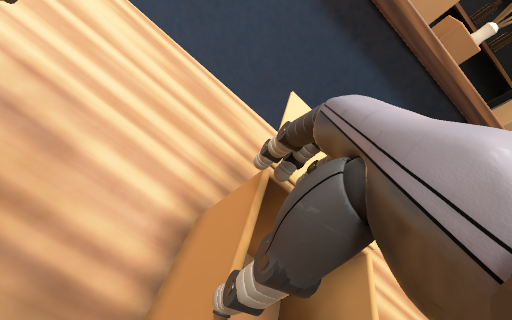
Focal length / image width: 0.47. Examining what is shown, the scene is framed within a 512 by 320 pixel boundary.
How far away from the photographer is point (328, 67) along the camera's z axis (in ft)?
4.650

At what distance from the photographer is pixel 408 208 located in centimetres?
5.3

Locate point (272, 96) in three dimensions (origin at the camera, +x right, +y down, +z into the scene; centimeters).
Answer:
(10.7, -41.3, 161.4)

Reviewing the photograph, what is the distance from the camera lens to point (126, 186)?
282 mm

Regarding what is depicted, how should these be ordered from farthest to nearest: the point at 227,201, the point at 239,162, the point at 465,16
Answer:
1. the point at 465,16
2. the point at 239,162
3. the point at 227,201

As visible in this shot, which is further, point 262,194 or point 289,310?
point 289,310

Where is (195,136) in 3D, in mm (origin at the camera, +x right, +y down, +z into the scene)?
(-95, -37, 388)

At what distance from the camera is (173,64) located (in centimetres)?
44.2

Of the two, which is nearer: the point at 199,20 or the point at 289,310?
the point at 289,310

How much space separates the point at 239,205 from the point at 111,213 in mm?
142

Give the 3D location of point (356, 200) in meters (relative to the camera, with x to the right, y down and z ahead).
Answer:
(0.029, 0.012, 0.072)

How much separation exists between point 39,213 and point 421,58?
145.7cm

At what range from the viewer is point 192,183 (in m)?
0.340

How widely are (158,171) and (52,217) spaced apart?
116 mm

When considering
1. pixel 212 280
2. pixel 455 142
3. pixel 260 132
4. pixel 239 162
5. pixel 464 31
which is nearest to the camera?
pixel 455 142

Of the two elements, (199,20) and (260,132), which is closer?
(260,132)

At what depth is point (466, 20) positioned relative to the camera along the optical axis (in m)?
2.091

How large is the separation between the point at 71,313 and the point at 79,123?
0.632 ft

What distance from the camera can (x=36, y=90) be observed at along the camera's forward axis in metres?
0.272

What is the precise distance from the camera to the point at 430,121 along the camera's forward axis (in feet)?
0.221

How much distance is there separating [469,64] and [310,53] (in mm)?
2010

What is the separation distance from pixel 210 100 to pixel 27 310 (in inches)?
14.23

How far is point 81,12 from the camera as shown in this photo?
1.206 ft
